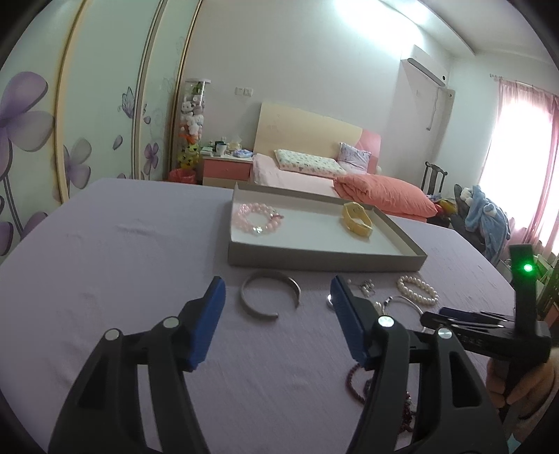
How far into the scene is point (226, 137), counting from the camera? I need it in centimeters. Around 205.3 centimeters.
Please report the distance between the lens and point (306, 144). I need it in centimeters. Around 216.2 centimeters.
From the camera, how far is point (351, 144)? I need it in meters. Around 2.233 meters.
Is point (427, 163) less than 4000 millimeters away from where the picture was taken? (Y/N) Y.
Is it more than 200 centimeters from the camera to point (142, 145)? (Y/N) N.
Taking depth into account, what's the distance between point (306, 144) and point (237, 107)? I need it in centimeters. Around 83.3 centimeters.
